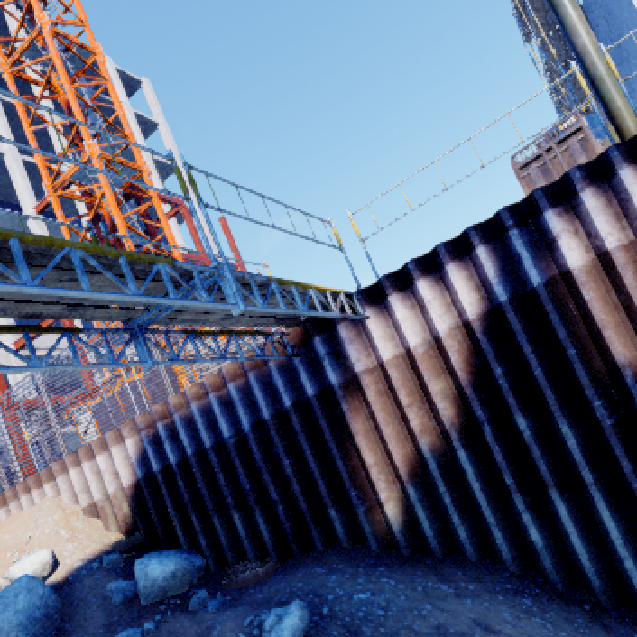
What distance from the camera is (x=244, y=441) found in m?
10.7

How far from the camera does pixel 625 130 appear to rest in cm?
918

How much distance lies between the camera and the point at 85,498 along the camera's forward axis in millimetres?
12506

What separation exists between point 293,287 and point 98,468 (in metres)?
7.65

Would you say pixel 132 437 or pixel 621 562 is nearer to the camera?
pixel 621 562

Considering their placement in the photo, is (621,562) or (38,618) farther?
(38,618)

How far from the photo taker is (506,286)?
862 centimetres

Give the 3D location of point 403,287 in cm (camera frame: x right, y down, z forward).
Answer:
(133, -43, 942)

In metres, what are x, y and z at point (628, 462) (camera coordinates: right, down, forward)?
(4.16, 1.98, 7.72)

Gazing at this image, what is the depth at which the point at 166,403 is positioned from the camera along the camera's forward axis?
11.6m

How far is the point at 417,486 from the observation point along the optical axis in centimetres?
907

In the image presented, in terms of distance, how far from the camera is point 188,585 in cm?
952

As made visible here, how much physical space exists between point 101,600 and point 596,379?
8.73 meters

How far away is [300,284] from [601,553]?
566 centimetres

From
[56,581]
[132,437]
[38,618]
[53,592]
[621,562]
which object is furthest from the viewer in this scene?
[132,437]

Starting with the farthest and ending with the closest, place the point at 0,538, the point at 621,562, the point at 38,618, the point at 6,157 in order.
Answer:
the point at 6,157 > the point at 0,538 > the point at 38,618 > the point at 621,562

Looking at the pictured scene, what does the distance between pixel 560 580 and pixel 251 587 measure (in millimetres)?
4826

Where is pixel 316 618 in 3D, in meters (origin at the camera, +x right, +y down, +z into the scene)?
(-0.03, 4.29, 7.74)

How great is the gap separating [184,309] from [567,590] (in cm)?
664

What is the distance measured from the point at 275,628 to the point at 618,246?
6854 millimetres

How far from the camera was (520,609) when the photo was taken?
7.62 meters

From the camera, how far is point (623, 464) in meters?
7.75

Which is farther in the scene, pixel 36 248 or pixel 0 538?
pixel 0 538
